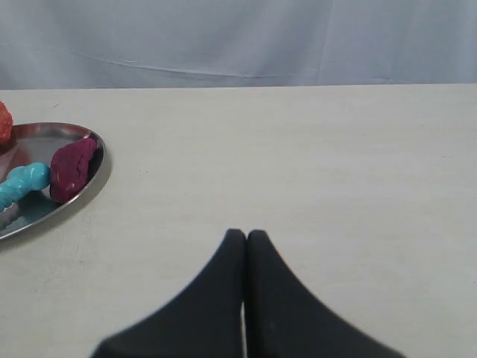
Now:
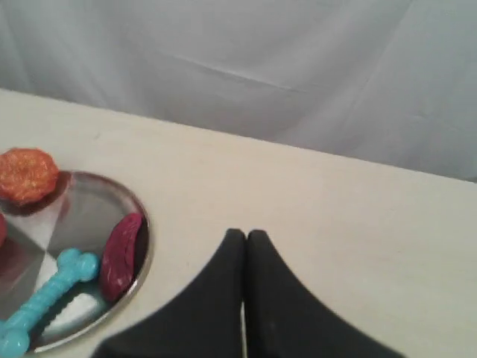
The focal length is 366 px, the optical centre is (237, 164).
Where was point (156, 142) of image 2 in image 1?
[113, 103]
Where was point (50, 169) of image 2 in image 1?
[2, 113]
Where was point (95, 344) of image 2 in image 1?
[45, 239]
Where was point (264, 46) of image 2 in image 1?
[218, 37]
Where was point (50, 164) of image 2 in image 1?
[2, 108]
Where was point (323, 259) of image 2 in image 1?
[284, 152]
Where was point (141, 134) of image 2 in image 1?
[99, 99]
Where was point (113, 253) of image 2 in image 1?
[63, 161]
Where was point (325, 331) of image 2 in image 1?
on the gripper
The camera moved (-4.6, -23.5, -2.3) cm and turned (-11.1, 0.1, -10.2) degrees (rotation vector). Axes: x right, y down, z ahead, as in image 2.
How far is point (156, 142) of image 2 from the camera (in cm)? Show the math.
In image 1: (113, 103)
Lens distortion: small
Corrected for the turn = (113, 103) rotated by (11.1, -0.1, 10.2) degrees = (125, 4)
Shift in y = 4 - 142 = -138 px
Pixels from centre = 4 - 164 = -160 px
Depth = (focal length * move down - pixels from centre * move ahead) / shift = (366 * (-23.5) - (-160) * (-2.3)) / (-138) = (-8601 - 368) / (-138) = -8969 / (-138) = 65.0 cm
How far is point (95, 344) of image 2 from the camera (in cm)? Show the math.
In image 1: (45, 239)
Lens distortion: small
Corrected for the turn = (45, 239) rotated by (11.1, -0.1, 10.2) degrees = (43, 133)
Shift in y = 133 - 344 = -211 px
Pixels from centre = 133 - 164 = -31 px
Depth = (focal length * move down - pixels from centre * move ahead) / shift = (366 * (-23.5) - (-31) * (-2.3)) / (-211) = (-8601 - 71.3) / (-211) = -8672.3 / (-211) = 41.1 cm
